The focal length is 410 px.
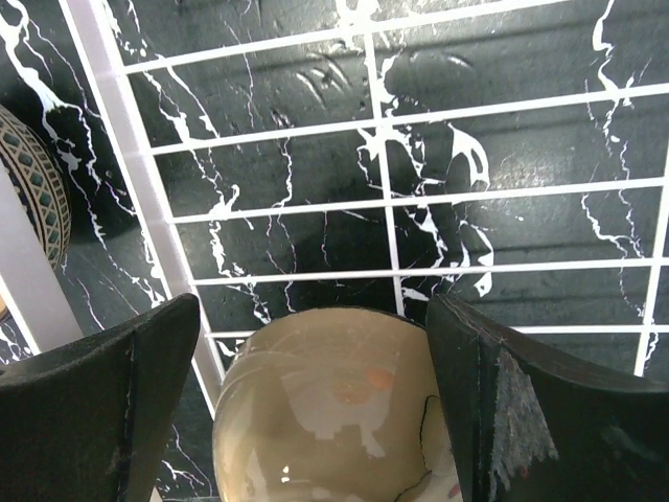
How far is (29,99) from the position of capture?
0.632ft

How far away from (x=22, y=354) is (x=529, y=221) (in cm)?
31.2

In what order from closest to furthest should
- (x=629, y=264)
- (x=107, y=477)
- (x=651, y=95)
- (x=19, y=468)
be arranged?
(x=19, y=468), (x=107, y=477), (x=651, y=95), (x=629, y=264)

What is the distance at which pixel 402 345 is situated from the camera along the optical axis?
14.8 centimetres

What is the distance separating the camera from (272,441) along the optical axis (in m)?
0.125

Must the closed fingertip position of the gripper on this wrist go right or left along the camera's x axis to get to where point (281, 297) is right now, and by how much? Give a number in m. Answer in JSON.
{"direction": "left", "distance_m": 0.020}

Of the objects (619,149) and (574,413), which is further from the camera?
(619,149)

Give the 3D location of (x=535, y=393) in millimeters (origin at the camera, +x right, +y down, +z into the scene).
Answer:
(36, 25, 74)

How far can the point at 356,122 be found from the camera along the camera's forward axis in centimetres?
17.2

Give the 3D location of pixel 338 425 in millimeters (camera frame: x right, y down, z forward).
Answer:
(1, 52, 125)

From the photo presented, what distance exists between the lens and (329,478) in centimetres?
11.8

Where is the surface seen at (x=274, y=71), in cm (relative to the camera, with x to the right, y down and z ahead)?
(-2.5, -7.6, 16.9)

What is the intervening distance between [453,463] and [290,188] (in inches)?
5.03

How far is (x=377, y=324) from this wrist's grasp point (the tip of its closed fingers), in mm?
26

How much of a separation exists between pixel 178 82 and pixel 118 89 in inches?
1.16

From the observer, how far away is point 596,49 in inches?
5.82

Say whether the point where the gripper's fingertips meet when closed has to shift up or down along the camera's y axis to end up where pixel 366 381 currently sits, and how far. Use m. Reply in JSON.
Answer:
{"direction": "down", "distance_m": 0.025}

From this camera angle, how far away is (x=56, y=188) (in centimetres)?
17.3

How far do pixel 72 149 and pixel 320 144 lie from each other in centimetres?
12.4

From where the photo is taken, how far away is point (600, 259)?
17.9cm

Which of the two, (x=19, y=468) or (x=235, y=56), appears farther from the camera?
(x=235, y=56)

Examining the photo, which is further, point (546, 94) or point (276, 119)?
point (276, 119)

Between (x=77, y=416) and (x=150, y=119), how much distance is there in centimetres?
14.9

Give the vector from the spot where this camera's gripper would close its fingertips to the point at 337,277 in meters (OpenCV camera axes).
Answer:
(0.009, -0.005, 0.055)

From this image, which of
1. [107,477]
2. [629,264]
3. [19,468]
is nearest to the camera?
[19,468]

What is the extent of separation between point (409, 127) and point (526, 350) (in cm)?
10.9

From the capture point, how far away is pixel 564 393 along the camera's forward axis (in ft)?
0.214
